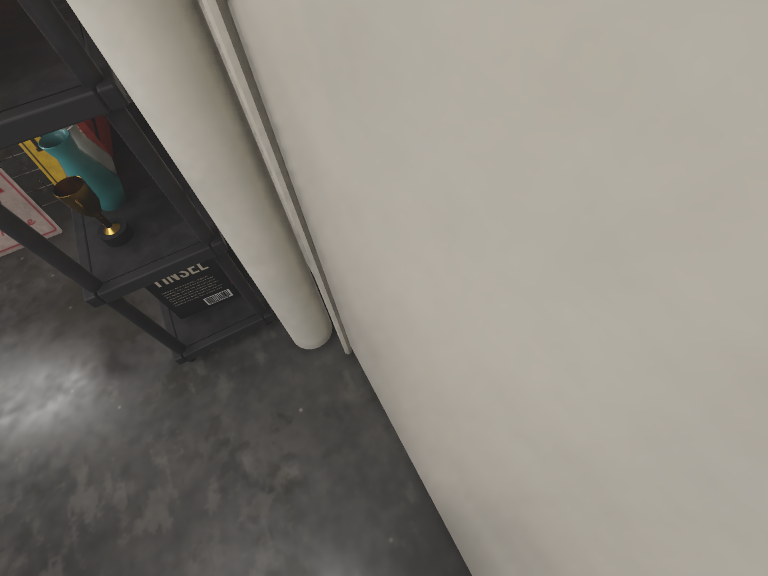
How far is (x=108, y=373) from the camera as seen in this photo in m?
1.291

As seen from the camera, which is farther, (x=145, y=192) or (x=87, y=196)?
(x=145, y=192)

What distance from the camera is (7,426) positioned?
4.009ft

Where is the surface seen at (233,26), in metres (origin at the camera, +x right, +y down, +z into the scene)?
(-0.166, -0.289, 0.434)

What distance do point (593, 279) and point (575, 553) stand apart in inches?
7.24

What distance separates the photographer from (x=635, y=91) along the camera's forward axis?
0.070 m

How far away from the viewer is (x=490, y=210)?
13.1 cm

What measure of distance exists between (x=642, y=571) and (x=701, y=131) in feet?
0.538

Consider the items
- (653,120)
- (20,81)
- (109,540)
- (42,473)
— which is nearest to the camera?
(653,120)

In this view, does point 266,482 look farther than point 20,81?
Yes

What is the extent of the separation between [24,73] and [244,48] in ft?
1.491

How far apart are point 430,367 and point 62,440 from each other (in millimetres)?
1388

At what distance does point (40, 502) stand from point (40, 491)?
1.20 inches

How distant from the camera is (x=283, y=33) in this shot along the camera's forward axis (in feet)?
0.897

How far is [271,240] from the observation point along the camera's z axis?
32.10 inches

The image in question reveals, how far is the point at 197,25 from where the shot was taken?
49.7cm

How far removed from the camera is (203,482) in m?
1.104

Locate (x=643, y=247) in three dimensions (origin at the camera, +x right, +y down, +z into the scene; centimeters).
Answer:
(5.5, -0.9, 8.3)

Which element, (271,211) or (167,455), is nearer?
(271,211)

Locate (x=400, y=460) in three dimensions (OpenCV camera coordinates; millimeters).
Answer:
(46, 484, 1101)

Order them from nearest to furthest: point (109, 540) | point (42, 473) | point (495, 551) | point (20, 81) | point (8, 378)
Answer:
1. point (495, 551)
2. point (20, 81)
3. point (109, 540)
4. point (42, 473)
5. point (8, 378)

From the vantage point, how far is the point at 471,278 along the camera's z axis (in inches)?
6.70

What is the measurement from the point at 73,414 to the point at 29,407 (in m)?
0.159
